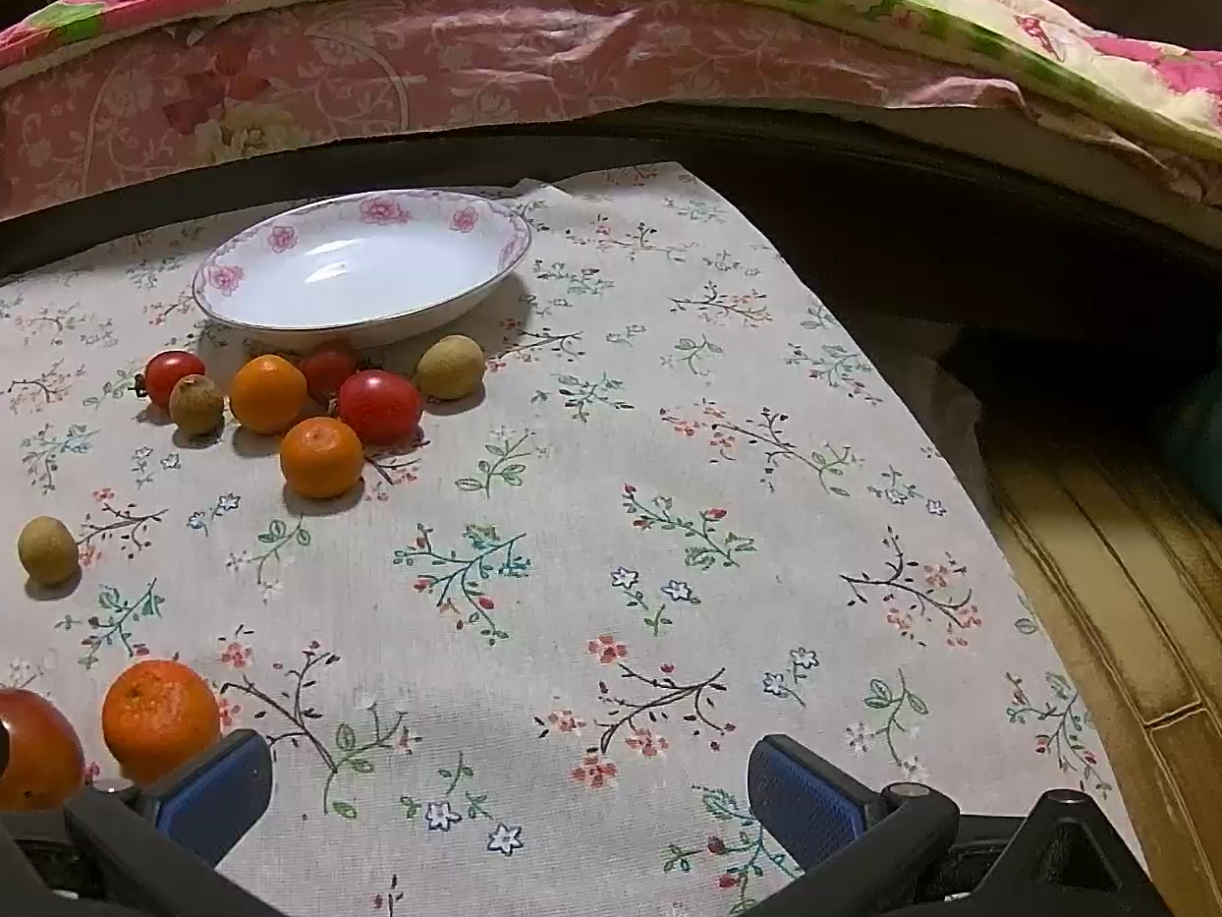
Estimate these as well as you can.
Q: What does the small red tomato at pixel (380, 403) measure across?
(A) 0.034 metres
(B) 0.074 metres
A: (A)
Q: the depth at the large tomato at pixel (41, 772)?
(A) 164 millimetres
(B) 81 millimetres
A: (A)
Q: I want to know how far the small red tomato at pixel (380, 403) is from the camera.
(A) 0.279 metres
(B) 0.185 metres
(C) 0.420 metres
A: (A)
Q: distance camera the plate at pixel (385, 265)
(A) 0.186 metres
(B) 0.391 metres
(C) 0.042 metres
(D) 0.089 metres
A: (B)
